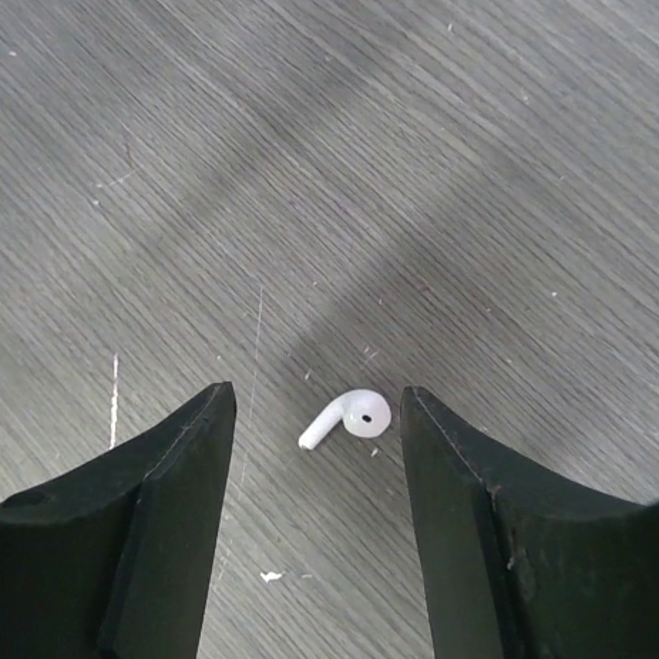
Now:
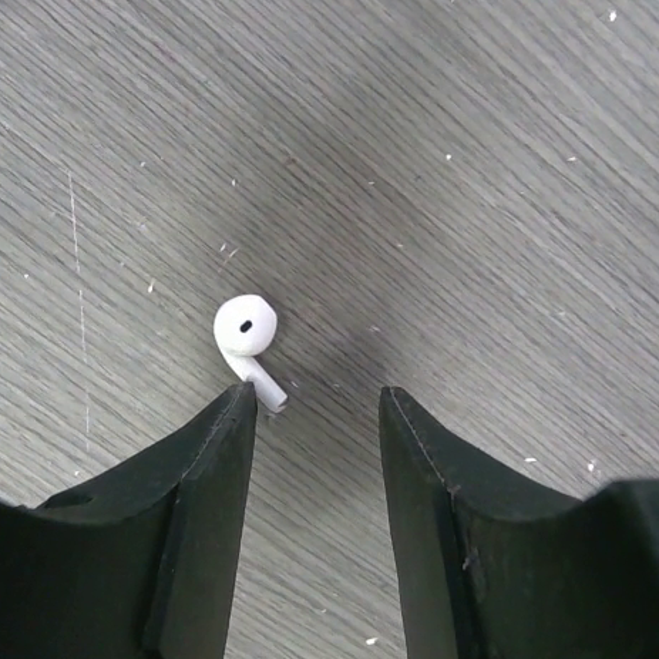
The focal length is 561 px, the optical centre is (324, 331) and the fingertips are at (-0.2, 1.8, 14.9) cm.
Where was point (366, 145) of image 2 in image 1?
[486, 280]
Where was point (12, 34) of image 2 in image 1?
[240, 192]
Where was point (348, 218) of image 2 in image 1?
[467, 335]
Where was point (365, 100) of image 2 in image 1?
[487, 247]
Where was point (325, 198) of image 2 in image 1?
[450, 318]
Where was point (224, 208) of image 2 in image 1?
[370, 320]
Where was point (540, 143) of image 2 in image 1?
[634, 287]
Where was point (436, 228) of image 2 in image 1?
[541, 349]
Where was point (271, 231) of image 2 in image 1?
[404, 340]
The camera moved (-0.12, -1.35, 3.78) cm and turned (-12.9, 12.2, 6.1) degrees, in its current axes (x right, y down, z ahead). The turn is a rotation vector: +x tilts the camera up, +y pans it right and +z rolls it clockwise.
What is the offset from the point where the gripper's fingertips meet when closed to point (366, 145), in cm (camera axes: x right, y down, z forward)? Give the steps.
Same point in image 1: (486, 280)
Lens distortion: small
With the camera's turn undone = (486, 280) rotated by (12.9, -12.2, -6.1) degrees = (354, 141)
Disparity in x = 354 − 366 = -12 px
Pixels from centre = 354 − 324 = 30 px
Depth = (focal length × move right − pixels from centre × move ahead) ÷ disparity = (561 × (-0.12) − 30 × 3.78) ÷ (-12) = (-67.32 − 113.4) ÷ (-12) = -180.72 ÷ (-12) = 15.1 cm
Right of the camera = (x − centre x) × depth ÷ focal length = (366 − 324) × 15.1 ÷ 561 = 1.1 cm
Down from the camera = (y − centre y) × depth ÷ focal length = (145 − 331) × 15.1 ÷ 561 = -5.0 cm
Offset = (right, down, depth) − fingertips = (1.1, -5.0, 15.1) − (-0.2, 1.8, 14.9) = (1.3, -6.8, 0.2) cm
Would the fingertips close on that exact spot? no
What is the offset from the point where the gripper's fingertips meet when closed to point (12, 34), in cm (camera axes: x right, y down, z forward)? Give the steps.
Same point in image 1: (240, 192)
Lens distortion: small
With the camera's turn undone = (240, 192) rotated by (12.9, -12.2, -6.1) degrees = (73, 52)
Disparity in x = 73 − 12 = 61 px
Pixels from centre = 73 − 324 = -251 px
Depth = (focal length × move right − pixels from centre × move ahead) ÷ disparity = (561 × (-0.12) − (-251) × 3.78) ÷ 61 = (-67.32 − (-948.78)) ÷ 61 = 881.46 ÷ 61 = 14.5 cm
Right of the camera ≈ -8.2 cm
Down from the camera ≈ -7.8 cm
Offset = (right, down, depth) − fingertips = (-8.2, -7.8, 14.5) − (-0.2, 1.8, 14.9) = (-8.0, -9.6, -0.4) cm
Would the fingertips close on that exact spot? no
